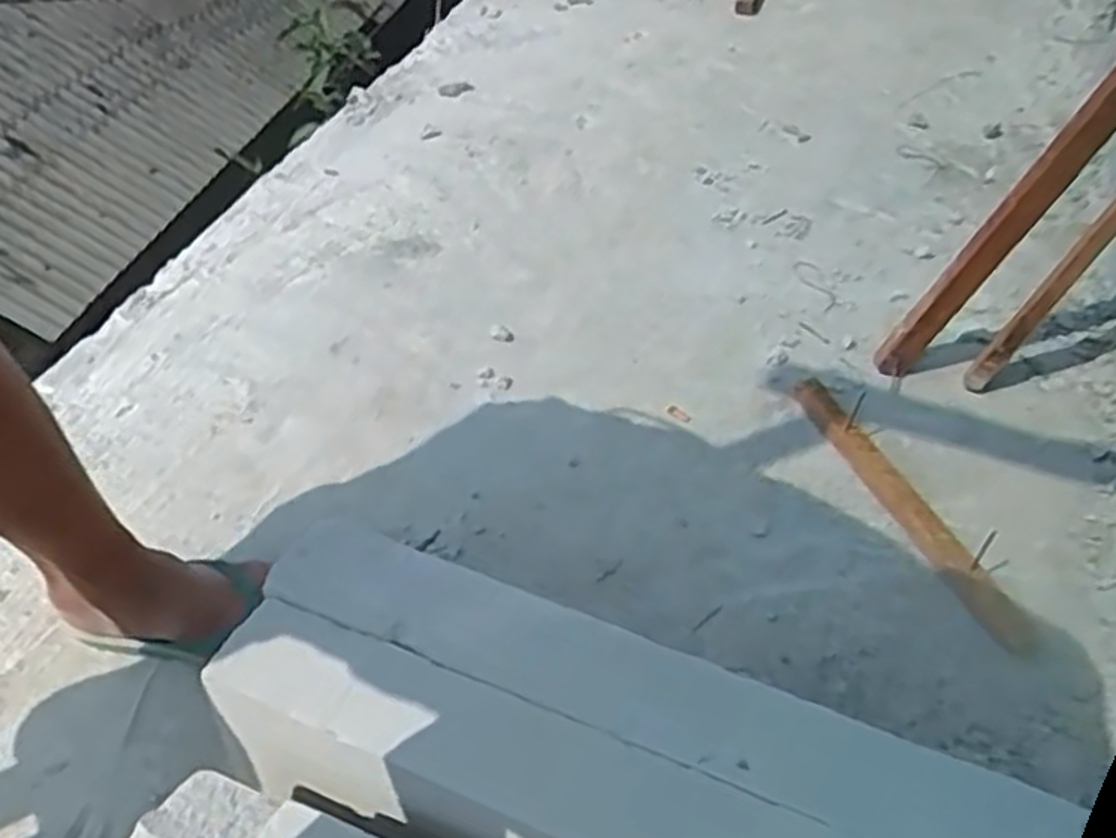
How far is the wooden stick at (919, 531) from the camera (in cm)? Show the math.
Opposite edges: (796, 385), (1029, 649)
True span: about 35.6 cm
Span in pixels = sqrt((1029 - 796)^2 + (649 - 385)^2) = 352 px
Focal length: about 940 px
Depth = focal length * true span / span in pixels = 940 * 35.6 / 352 = 95.1 cm
